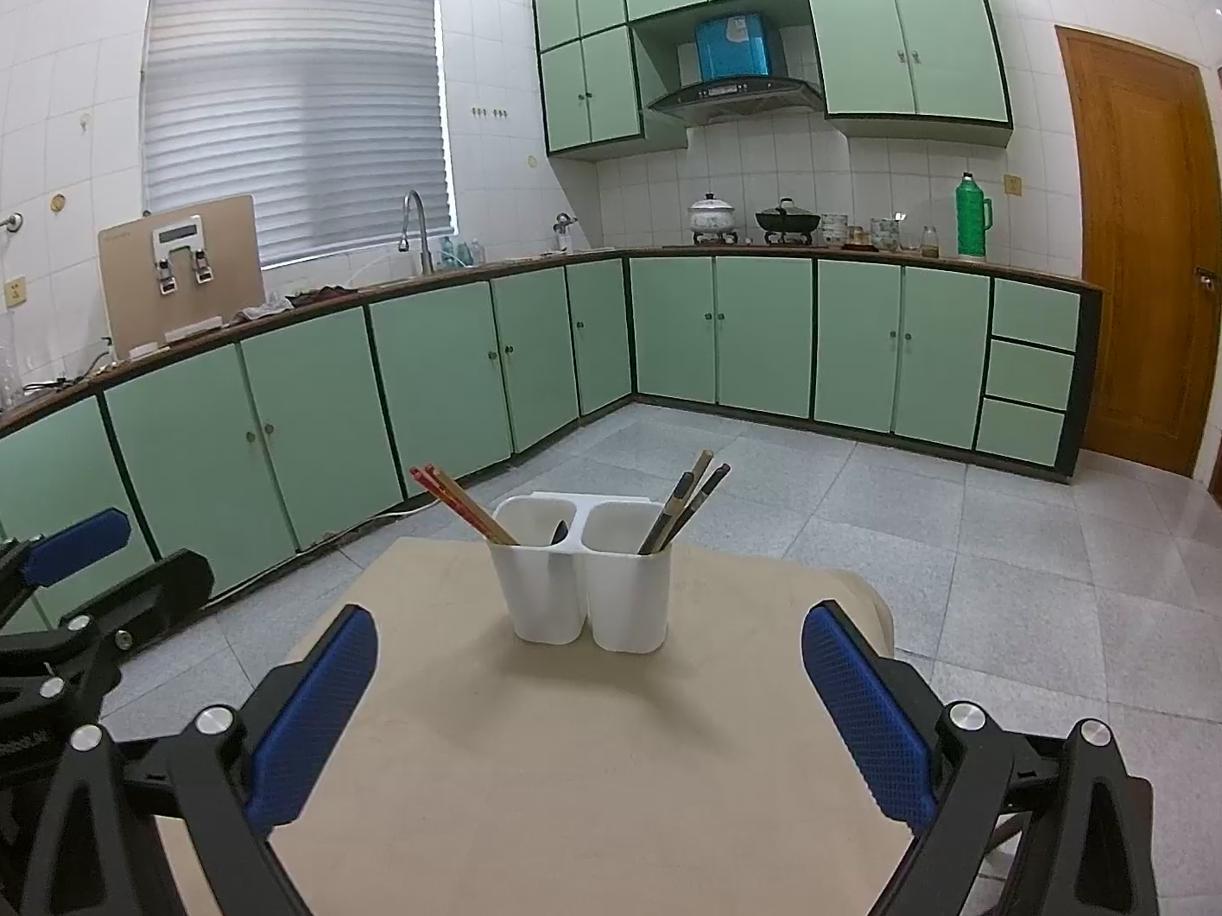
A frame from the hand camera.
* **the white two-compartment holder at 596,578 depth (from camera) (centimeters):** 40.7
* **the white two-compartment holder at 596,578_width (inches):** 5.6
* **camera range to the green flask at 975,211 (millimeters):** 1427
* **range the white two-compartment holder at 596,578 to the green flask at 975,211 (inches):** 79.6
